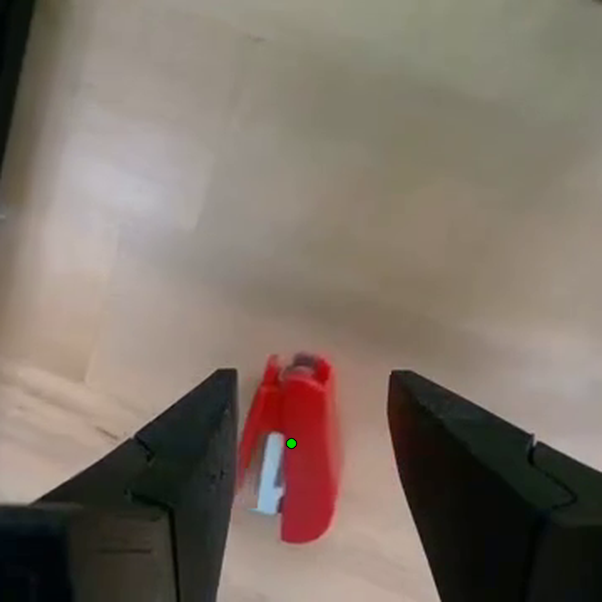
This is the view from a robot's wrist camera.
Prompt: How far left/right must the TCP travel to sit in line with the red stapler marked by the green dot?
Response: 0.3 cm to the left.

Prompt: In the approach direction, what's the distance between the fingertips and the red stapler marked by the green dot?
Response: 0.6 cm.

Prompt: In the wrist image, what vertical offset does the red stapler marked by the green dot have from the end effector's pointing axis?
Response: 1.4 cm down.

